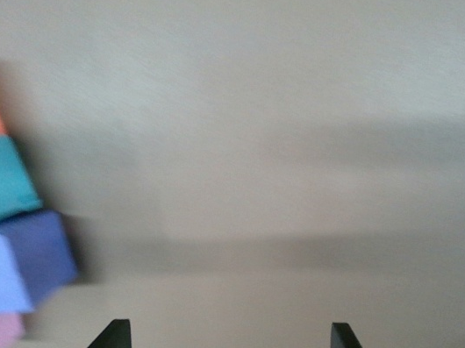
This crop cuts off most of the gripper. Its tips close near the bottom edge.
Calculate the end-effector-frame translation, excluding approach, that aligns the gripper with the light blue block seen at (1, 188).
A) left: 18 centimetres, then down: 7 centimetres
B) right: 18 centimetres, then up: 7 centimetres
C) left: 18 centimetres, then up: 7 centimetres
D) right: 18 centimetres, then down: 7 centimetres
-> C) left: 18 centimetres, then up: 7 centimetres
Suppose you drive the end effector forward by 10 centimetres. Would you still come up short of the purple block seen at (20, 259)?
A) No
B) Yes
-> A) No
teleop check: sideways distance from claw to the purple block seen at (20, 259)?
A) right: 16 centimetres
B) left: 16 centimetres
-> B) left: 16 centimetres
Quick check: fingertips to the light blue block seen at (1, 188), along the approach axis, how far?
A) 9 centimetres
B) 27 centimetres
C) 16 centimetres
-> A) 9 centimetres
How far above or below the gripper's pointing line does the purple block seen at (20, 259) sit in the in-hand camera?
A) up: 2 centimetres
B) down: 2 centimetres
-> A) up: 2 centimetres
